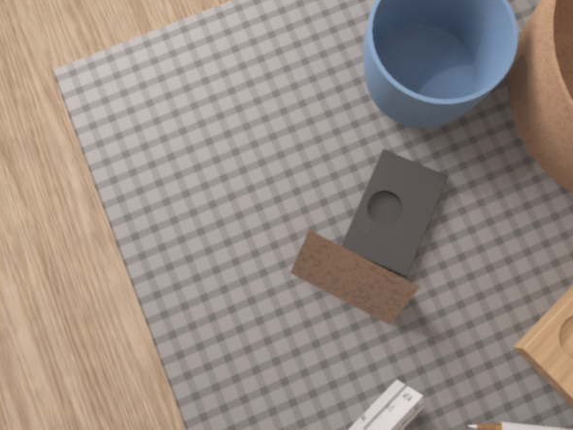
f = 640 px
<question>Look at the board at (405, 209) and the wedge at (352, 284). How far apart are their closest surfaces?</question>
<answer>Approx. 0.2 inches</answer>
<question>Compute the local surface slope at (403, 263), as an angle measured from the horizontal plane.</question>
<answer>Approx. 0 degrees</answer>
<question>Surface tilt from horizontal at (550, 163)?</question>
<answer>Approx. 86 degrees</answer>
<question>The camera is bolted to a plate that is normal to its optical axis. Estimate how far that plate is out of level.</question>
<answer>Approx. 9 degrees</answer>
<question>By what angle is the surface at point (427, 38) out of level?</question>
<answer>Approx. 0 degrees</answer>
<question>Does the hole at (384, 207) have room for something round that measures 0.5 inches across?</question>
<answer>Yes</answer>
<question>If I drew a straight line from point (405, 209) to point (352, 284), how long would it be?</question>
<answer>Approx. 2.8 inches</answer>
